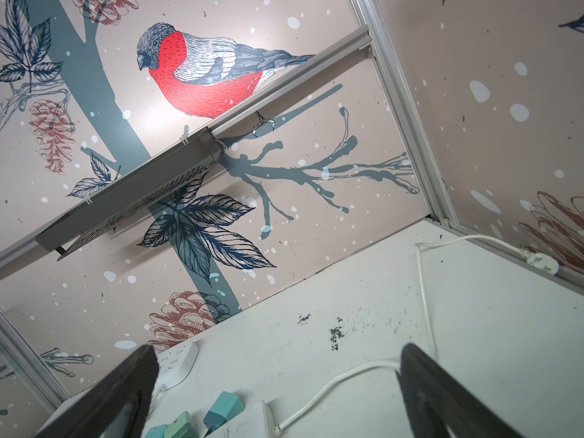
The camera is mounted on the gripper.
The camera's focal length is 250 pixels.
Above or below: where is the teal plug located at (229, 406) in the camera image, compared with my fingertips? Below
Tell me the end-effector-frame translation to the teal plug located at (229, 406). 0.069 meters left, 0.310 meters down, 0.143 meters forward
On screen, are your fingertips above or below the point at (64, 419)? Above
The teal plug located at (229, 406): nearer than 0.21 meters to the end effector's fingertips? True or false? False
